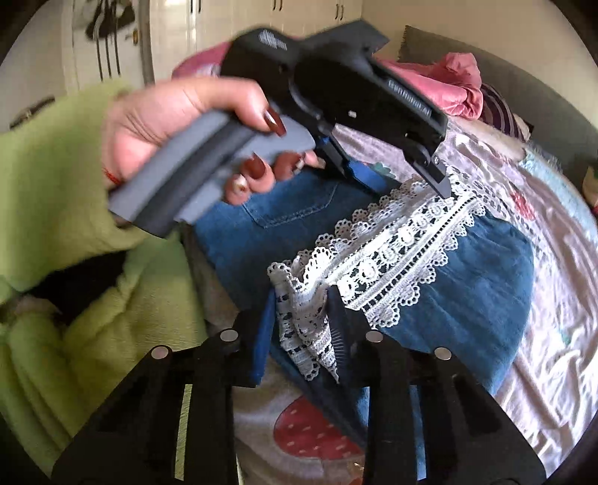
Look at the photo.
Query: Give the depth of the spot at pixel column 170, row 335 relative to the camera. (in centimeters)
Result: Somewhere near 11.9 cm.
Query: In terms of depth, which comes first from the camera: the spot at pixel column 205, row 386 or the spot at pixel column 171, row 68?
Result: Pretty sure it's the spot at pixel column 205, row 386.
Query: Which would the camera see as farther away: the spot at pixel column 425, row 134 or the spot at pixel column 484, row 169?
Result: That would be the spot at pixel column 484, row 169.
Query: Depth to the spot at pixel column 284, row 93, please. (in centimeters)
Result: That's 9.9 cm.
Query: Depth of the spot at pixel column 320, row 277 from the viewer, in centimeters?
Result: It's roughly 13.2 cm from the lens.
